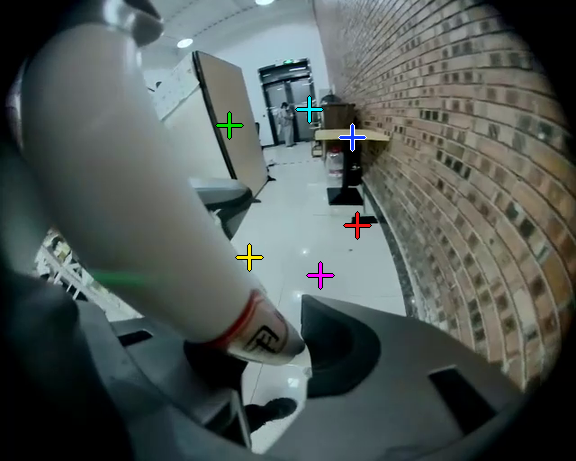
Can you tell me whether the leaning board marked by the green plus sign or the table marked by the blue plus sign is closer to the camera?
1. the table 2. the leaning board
1
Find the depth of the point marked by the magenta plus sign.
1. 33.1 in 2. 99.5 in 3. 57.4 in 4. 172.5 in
1
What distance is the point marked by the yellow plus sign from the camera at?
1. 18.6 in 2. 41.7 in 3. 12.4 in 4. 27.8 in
2
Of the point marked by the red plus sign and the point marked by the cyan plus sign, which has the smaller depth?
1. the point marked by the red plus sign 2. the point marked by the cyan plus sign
1
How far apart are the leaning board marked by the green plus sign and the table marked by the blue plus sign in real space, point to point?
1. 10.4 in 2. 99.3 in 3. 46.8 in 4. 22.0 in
3
